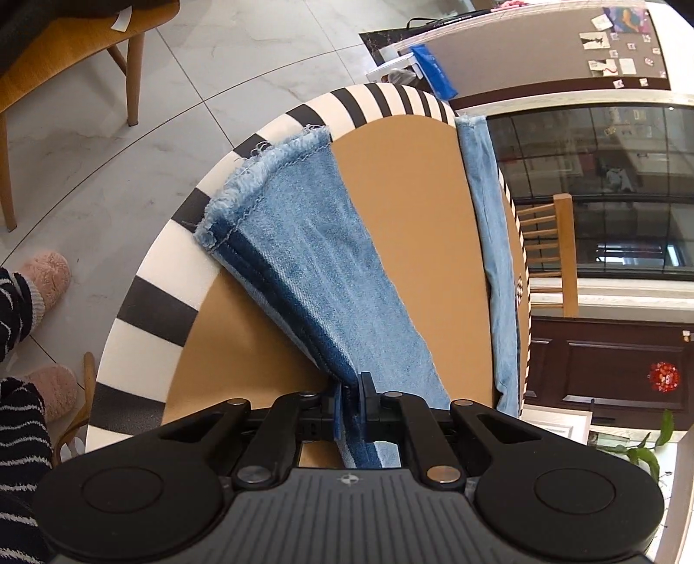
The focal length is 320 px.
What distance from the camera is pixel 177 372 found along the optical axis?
111 millimetres

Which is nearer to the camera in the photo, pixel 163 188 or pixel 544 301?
pixel 163 188

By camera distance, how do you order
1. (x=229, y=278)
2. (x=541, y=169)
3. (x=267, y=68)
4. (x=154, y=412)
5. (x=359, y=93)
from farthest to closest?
(x=541, y=169)
(x=267, y=68)
(x=359, y=93)
(x=229, y=278)
(x=154, y=412)

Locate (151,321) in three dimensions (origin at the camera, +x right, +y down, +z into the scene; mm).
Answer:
(-74, 7, 103)

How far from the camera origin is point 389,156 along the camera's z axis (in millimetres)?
215

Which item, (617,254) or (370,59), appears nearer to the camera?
(370,59)

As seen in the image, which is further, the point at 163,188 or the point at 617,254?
the point at 617,254

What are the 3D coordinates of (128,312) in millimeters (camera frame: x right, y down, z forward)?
(-81, 3, 97)

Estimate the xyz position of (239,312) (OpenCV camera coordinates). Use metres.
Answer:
(-0.047, 0.004, 0.130)

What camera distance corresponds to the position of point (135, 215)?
24.87 inches

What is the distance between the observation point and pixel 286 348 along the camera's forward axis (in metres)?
0.15

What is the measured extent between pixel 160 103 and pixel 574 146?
6.710 feet

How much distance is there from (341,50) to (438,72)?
0.47 m

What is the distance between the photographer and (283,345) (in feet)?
0.48

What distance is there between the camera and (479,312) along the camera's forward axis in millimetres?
381

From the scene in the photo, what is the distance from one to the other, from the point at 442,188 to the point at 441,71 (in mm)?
1451

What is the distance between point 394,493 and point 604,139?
214.8 cm

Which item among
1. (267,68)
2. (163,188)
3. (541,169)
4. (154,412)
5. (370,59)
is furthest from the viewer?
(541,169)

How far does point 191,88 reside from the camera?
2.250ft

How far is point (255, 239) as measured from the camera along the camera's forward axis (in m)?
0.11

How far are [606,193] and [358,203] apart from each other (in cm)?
218.4

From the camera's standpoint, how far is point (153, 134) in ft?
2.07

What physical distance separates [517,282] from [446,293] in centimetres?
34.3
